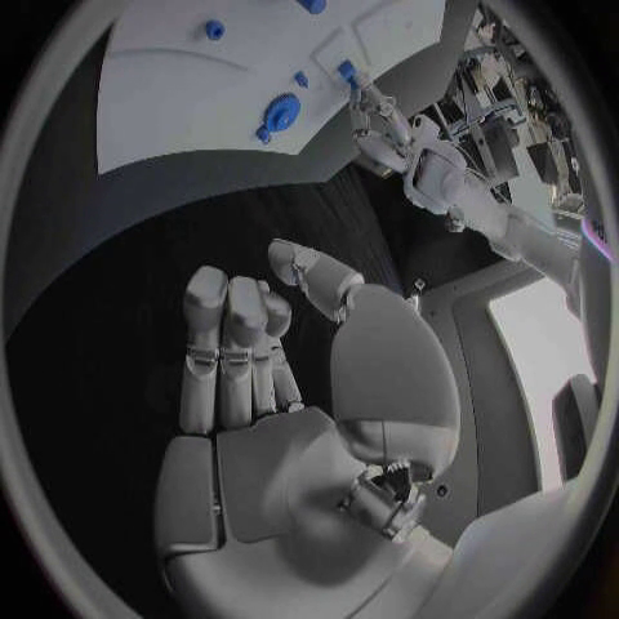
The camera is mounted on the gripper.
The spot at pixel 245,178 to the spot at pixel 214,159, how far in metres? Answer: 0.125
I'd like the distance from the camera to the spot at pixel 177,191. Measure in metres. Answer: 0.218
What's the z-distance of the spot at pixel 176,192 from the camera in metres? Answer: 0.217
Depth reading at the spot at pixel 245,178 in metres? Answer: 0.340
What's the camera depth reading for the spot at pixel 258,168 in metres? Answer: 0.336
